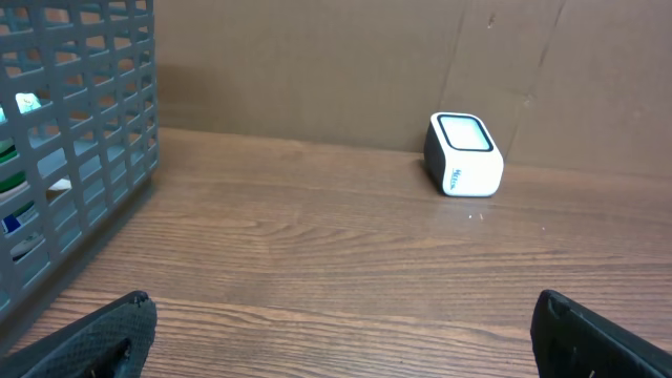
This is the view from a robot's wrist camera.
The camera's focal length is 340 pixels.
- If you measured from the camera, how much farther would the spot at pixel <273, 162> be than the spot at pixel <570, 235>? Answer in mm.
= 97
- Could you work out the distance between the spot at pixel <273, 162> and the spot at pixel <116, 215>? Answer in mm.
= 237
- distance from camera to the spot at pixel <513, 28>? Answer in mm.
= 527
- So how far away from us is the spot at pixel <307, 48> in this picture? Answer in mm.
= 559
- Give me the depth of the spot at pixel <116, 215>. Answer in mm.
= 356
- Please verify whether the lens is less than 1300 millimetres from the spot at pixel <176, 96>. Return a boolean.
= true
- how far away is the spot at pixel <570, 235> from the spot at pixel <513, 28>
Answer in mm.
= 324
